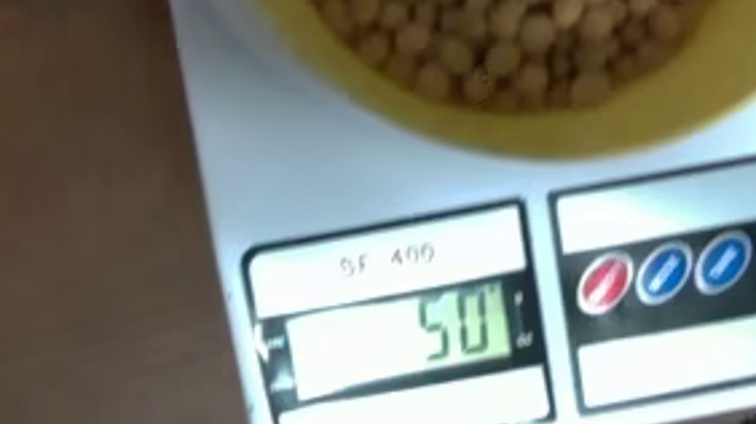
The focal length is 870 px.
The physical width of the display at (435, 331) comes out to 1.8 cm.
